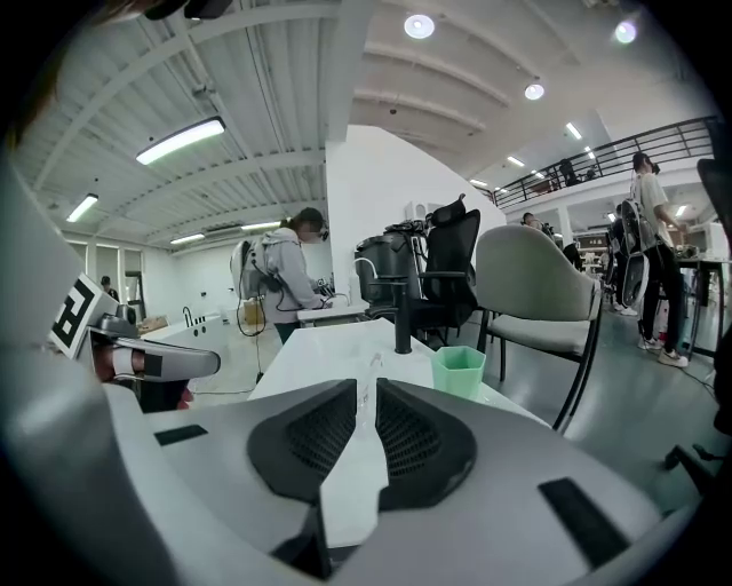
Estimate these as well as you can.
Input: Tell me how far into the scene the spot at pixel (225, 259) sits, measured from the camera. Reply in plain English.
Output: The photo places the spot at pixel (225, 259) at a depth of 4181 millimeters.
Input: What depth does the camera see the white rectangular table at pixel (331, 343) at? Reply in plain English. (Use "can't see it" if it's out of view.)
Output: The white rectangular table at pixel (331, 343) lies at roughly 536 millimeters from the camera.
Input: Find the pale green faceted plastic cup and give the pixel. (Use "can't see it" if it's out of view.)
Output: (459, 372)
